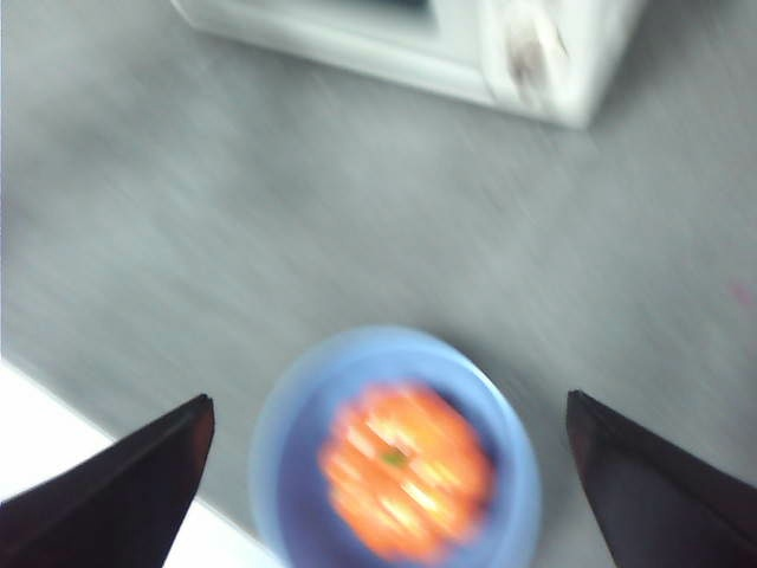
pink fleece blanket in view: no
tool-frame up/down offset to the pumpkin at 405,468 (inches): down: 4.4
